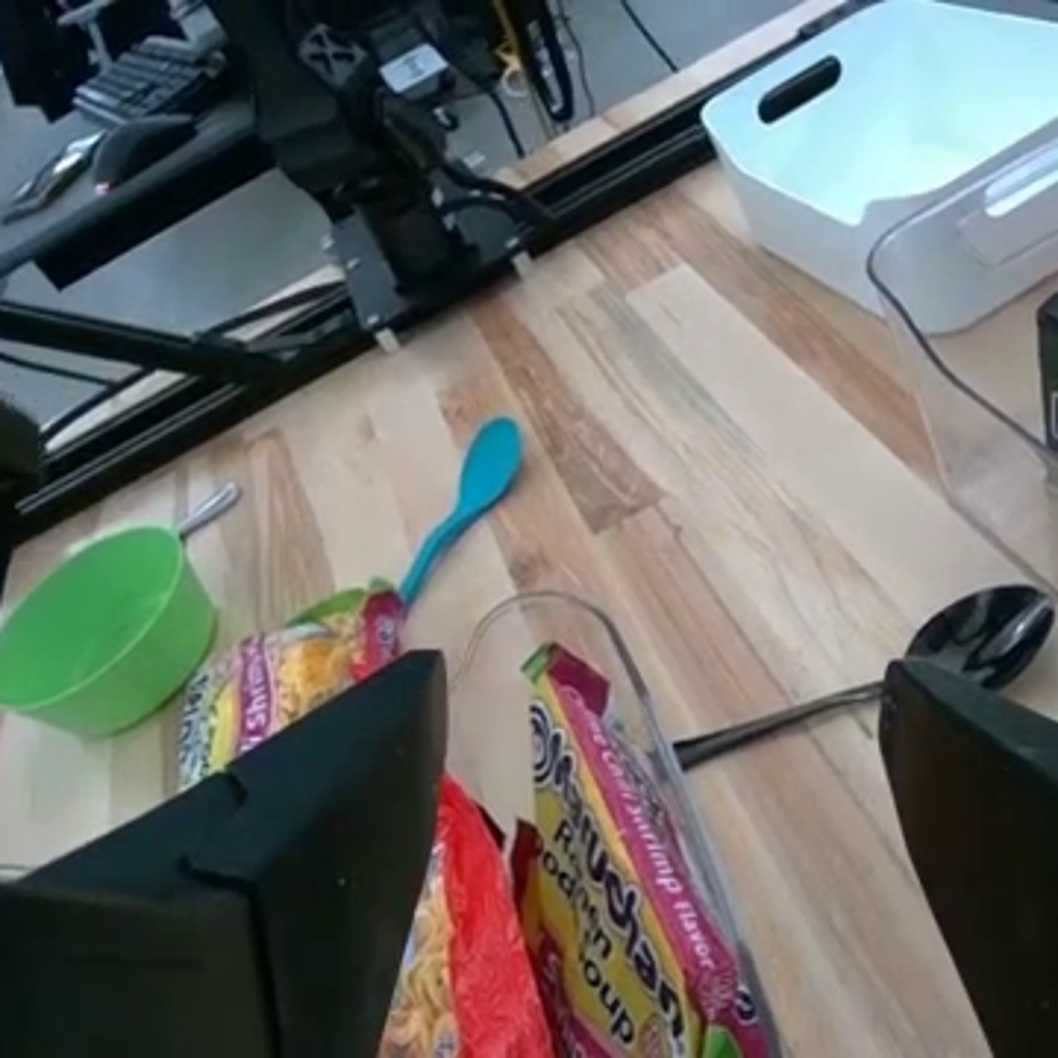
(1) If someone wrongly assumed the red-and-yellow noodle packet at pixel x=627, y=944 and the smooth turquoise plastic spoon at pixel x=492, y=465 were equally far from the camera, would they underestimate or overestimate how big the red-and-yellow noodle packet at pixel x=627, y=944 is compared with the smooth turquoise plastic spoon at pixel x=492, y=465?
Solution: overestimate
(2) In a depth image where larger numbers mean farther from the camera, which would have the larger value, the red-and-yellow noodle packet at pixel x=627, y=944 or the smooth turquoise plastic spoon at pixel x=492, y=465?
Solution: the smooth turquoise plastic spoon
